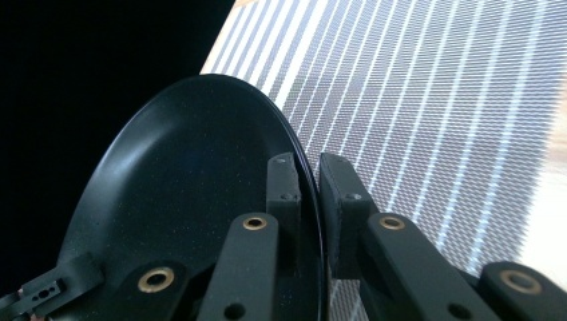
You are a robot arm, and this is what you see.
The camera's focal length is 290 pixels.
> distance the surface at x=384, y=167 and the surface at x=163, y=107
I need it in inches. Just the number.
6
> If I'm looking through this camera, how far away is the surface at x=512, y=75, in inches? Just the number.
5
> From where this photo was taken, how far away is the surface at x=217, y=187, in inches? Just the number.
7
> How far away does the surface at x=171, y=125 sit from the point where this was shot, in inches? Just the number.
8
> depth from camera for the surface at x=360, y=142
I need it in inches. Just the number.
7
